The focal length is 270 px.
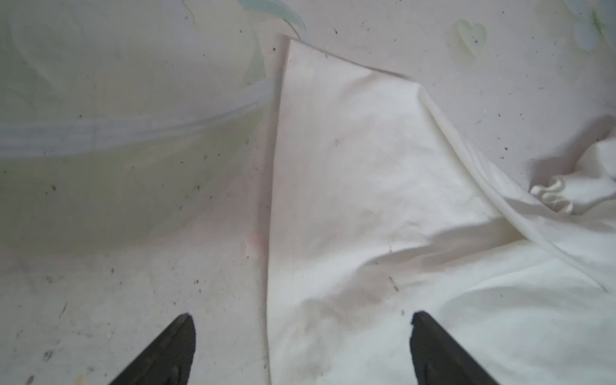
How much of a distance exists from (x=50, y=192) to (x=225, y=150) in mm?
94

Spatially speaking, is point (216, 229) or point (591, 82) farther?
point (591, 82)

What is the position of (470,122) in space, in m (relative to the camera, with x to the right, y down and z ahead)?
(0.139, -0.057, 0.229)

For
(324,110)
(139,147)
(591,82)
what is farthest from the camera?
(591,82)

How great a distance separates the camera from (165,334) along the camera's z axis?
83 millimetres

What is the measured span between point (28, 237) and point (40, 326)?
0.043 m

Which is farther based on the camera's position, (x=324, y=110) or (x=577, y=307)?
(x=577, y=307)

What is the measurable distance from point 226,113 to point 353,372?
17.7 cm

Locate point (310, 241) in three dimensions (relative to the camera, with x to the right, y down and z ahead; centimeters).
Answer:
(0.1, 3.0, 17.9)

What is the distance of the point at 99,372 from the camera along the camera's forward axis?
14.3cm

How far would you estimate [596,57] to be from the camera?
289 mm

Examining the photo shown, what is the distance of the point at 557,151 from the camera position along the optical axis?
25.5 cm

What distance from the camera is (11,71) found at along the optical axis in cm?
14.4

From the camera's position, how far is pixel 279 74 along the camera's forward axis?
0.186 meters

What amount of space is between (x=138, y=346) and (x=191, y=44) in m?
0.171

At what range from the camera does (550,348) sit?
22.5 centimetres

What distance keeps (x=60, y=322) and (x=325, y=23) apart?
0.786 feet

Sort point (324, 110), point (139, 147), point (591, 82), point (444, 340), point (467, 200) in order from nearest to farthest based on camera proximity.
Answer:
point (444, 340) < point (139, 147) < point (324, 110) < point (467, 200) < point (591, 82)

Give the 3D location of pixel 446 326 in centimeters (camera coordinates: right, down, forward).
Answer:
(10.0, 9.0, 20.0)

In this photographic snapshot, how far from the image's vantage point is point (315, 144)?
0.187m

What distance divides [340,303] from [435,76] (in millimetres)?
187

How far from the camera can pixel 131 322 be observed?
148 millimetres
